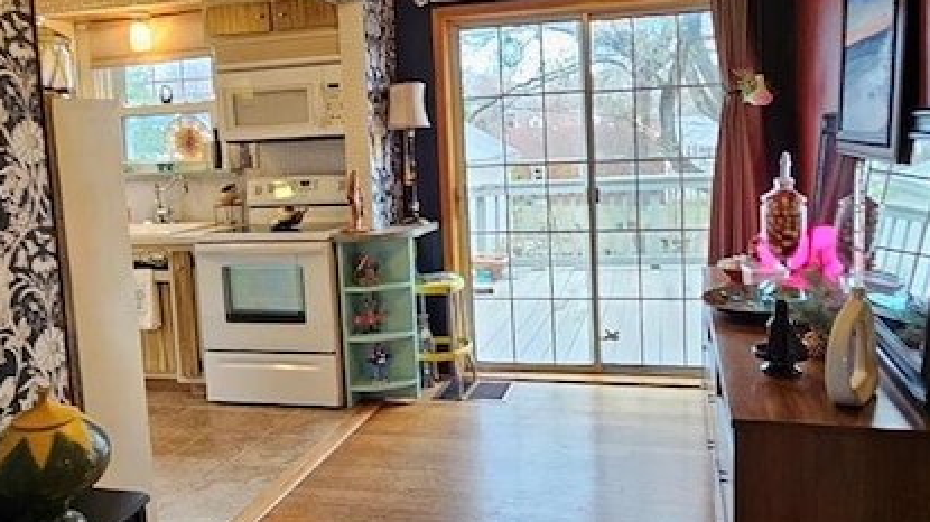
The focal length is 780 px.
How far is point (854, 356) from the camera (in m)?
1.85
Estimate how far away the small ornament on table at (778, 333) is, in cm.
214.8
